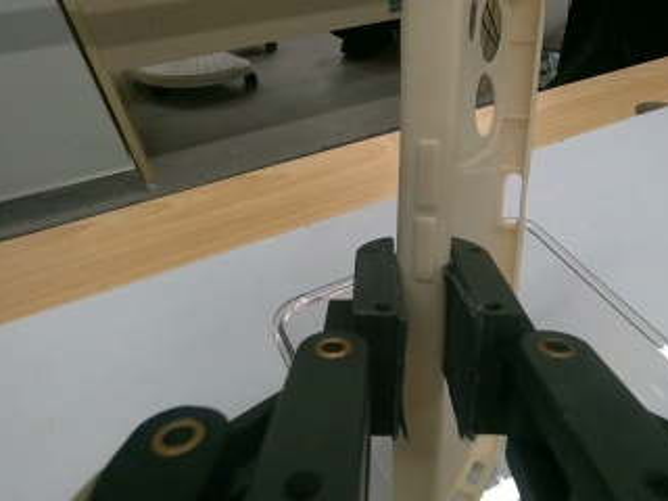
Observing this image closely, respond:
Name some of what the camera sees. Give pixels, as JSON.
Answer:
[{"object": "case", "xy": [462, 136]}]

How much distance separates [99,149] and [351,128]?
29.48 inches

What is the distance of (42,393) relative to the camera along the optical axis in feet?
0.699

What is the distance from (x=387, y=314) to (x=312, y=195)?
0.261 m

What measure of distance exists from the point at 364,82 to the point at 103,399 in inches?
67.59

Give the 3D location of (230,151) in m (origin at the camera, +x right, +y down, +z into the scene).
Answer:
(-0.325, -0.316, 1.475)

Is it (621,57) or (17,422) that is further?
(621,57)

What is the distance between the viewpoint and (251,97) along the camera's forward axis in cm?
170.9

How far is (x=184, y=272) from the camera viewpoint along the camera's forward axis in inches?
10.21

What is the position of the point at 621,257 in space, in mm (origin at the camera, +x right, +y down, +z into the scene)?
(163, 4, 243)

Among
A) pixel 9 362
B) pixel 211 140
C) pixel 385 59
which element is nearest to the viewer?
pixel 9 362

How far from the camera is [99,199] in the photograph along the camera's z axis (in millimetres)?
1276

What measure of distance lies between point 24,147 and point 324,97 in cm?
94.3

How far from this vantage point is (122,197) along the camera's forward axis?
1289 millimetres

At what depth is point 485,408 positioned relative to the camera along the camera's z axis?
2.77 inches

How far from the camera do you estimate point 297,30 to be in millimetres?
1267

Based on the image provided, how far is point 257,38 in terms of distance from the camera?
123.9cm

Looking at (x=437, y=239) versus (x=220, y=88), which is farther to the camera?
(x=220, y=88)
